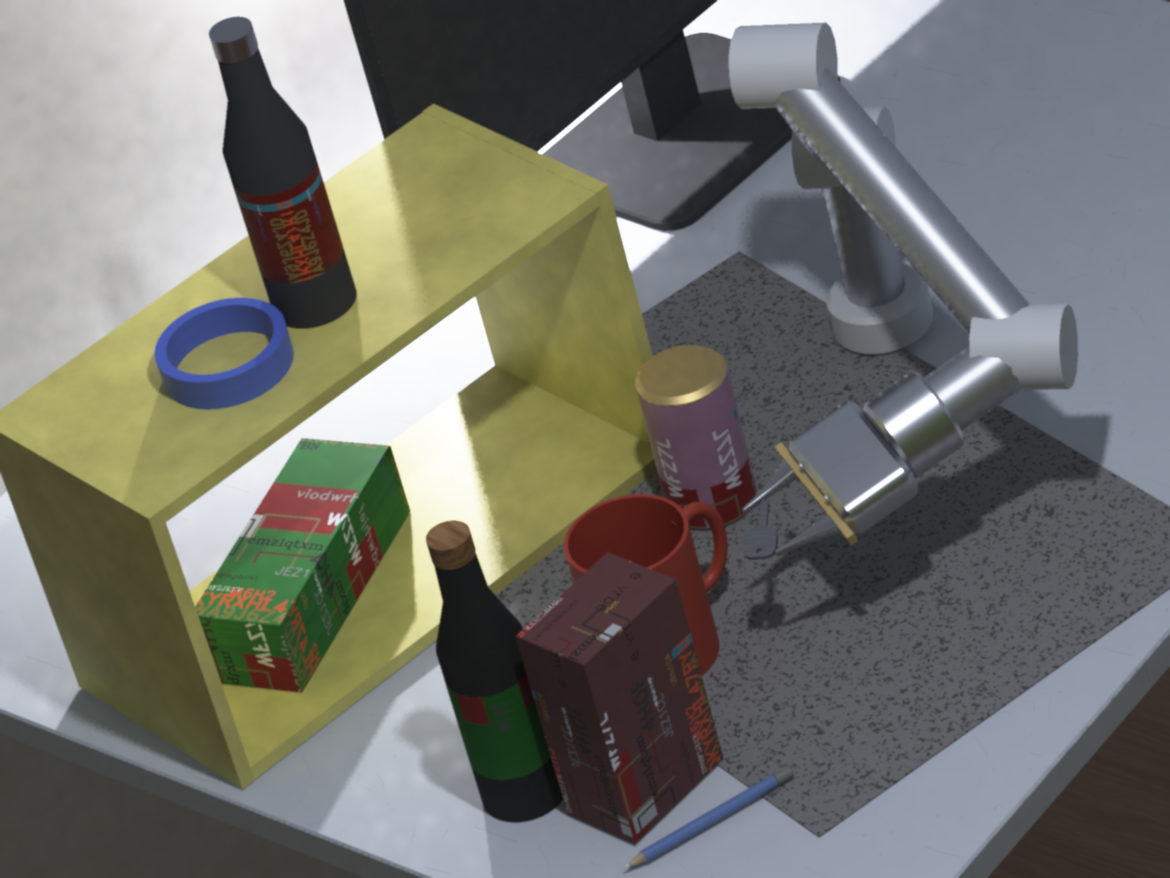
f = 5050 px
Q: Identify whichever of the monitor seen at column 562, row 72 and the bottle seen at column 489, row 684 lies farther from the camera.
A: monitor
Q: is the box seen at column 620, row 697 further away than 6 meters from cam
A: no
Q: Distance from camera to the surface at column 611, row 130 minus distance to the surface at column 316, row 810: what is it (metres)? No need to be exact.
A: 0.5
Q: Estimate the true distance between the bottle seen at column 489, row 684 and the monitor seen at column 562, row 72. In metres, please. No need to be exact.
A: 0.7
